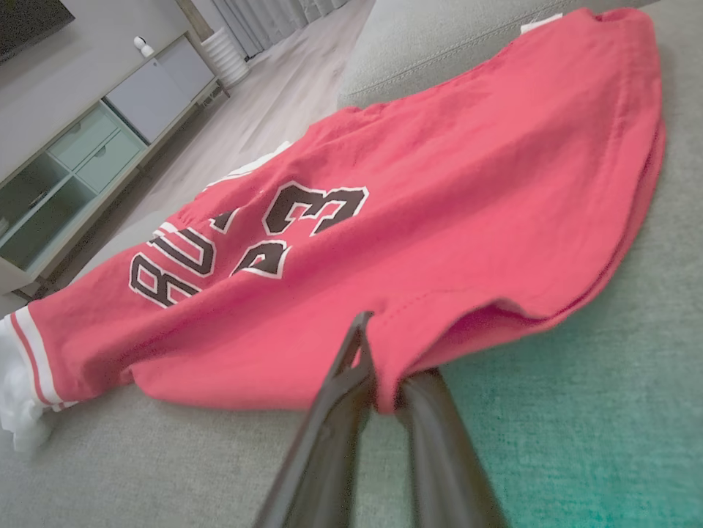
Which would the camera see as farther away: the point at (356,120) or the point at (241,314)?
the point at (356,120)
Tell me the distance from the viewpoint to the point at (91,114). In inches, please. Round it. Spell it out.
eighty-one inches
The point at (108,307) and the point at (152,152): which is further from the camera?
the point at (152,152)
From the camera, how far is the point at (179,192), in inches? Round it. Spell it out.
seventy-six inches
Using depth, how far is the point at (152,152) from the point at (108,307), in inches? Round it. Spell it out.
ninety-six inches
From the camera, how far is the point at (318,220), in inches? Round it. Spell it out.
nine inches
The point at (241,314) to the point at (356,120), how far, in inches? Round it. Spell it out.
seven inches
